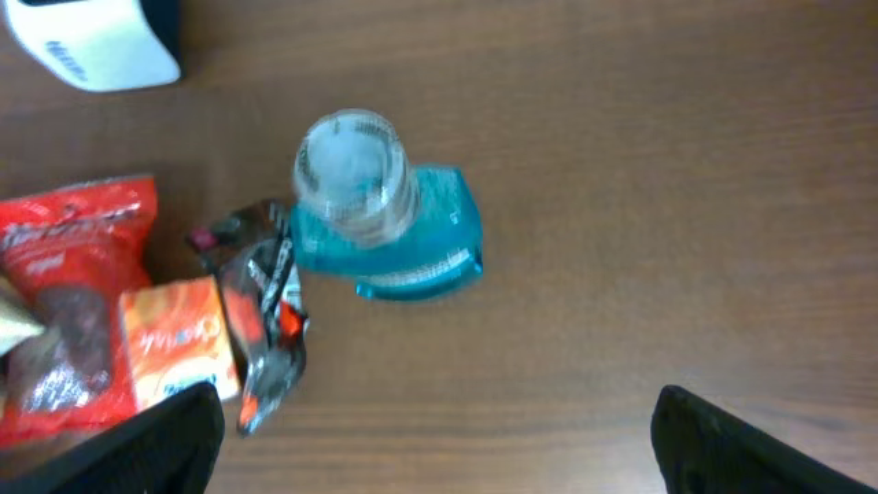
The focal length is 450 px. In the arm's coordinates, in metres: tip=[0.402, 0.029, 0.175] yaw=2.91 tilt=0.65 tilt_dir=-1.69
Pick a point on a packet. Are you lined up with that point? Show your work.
Packet: pixel (74, 228)
Where the gripper would land if lowered straight down: (460, 365)
Error right in the picture: about -0.251 m
Error up in the picture: about 0.083 m
Picture right, in the arm's axes = (cos(yaw), sin(yaw)) = (cos(2.91), sin(2.91)) = (-0.973, 0.230)
Picture up, in the arm's axes = (-sin(yaw), cos(yaw)) = (-0.230, -0.973)
Move = error right * picture right + error up * picture up = -0.251 * (-0.973, 0.230) + 0.083 * (-0.230, -0.973) = (0.225, -0.138) m
Target = tip + move = (0.402, 0.029) + (0.225, -0.138) = (0.627, -0.109) m
Distance to move = sqrt(0.225^2 + (-0.138)^2) = 0.264 m
Lined up (within 0.02 m)? 0.264 >= 0.02, so no
